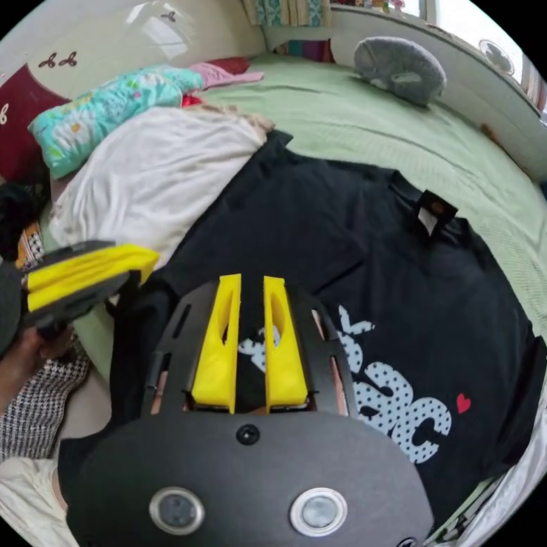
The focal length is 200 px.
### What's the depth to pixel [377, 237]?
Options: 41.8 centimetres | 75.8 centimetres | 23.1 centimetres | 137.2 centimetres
23.1 centimetres

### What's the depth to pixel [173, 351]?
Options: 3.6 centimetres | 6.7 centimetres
6.7 centimetres

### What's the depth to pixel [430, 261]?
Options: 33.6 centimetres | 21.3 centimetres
21.3 centimetres

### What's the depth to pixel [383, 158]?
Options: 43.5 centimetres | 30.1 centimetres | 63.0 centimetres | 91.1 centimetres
30.1 centimetres

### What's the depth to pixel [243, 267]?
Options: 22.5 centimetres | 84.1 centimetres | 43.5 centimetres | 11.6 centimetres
22.5 centimetres

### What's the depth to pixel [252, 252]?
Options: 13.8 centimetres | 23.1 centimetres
23.1 centimetres

